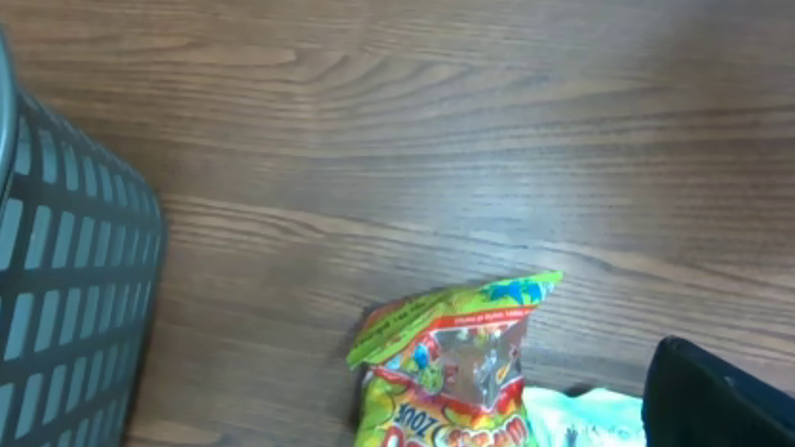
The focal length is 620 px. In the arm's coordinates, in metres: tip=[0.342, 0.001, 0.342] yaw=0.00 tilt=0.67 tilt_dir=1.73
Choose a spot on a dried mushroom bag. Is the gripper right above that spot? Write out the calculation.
Dried mushroom bag: pixel (436, 345)
Spot straight below the gripper: (369, 302)
Gap right in the picture ≈ 0.043 m
Gap up in the picture ≈ -0.024 m
Picture right, in the arm's axes = (cos(yaw), sin(yaw)) = (cos(0.00), sin(0.00)) = (1.000, 0.000)
Picture up, in the arm's axes = (-sin(yaw), cos(yaw)) = (0.000, 1.000)
Move = gap right * picture right + gap up * picture up = 0.043 * (1.000, 0.000) + (-0.024) * (0.000, 1.000) = (0.043, -0.024) m
Target = tip + move = (0.342, 0.001) + (0.043, -0.024) = (0.385, -0.023) m
Length of the move = sqrt(0.043^2 + (-0.024)^2) = 0.049 m
Lined up (within 0.02 m)? 0.049 >= 0.02, so no
